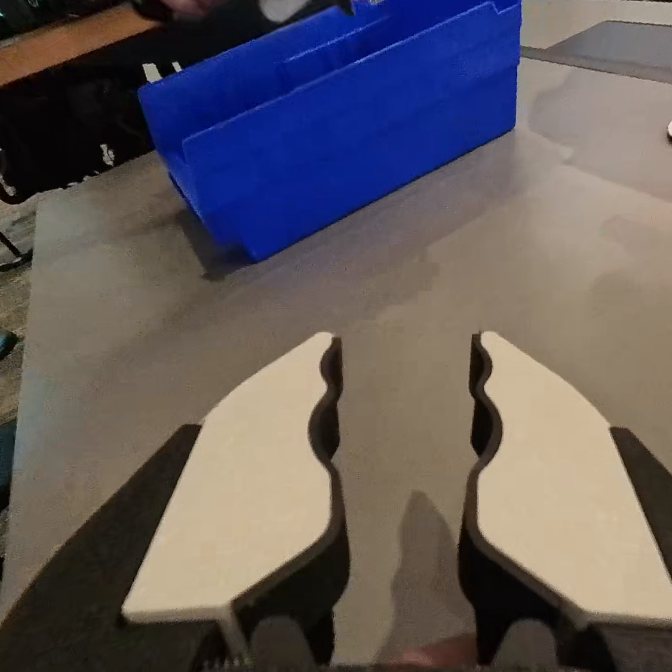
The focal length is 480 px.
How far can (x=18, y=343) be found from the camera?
2140 millimetres

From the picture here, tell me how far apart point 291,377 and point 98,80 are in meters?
0.98

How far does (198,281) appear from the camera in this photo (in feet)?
1.36

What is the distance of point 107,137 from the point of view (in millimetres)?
2141

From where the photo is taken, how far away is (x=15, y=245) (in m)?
3.02

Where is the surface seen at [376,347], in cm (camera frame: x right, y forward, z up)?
(2.6, 28.4, -0.9)

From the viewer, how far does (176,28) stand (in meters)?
0.72

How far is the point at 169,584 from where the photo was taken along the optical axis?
0.07 meters

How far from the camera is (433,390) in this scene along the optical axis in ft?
0.80

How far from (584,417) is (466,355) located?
0.17 meters

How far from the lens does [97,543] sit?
0.242 ft

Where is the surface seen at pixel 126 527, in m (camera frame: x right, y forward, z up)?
(-0.030, 0.075, -0.029)

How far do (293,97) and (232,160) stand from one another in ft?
0.19

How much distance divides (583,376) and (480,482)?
6.76 inches

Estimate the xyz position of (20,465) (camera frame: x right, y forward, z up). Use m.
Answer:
(-0.184, 0.315, -0.080)

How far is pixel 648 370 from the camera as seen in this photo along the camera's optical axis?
207 mm
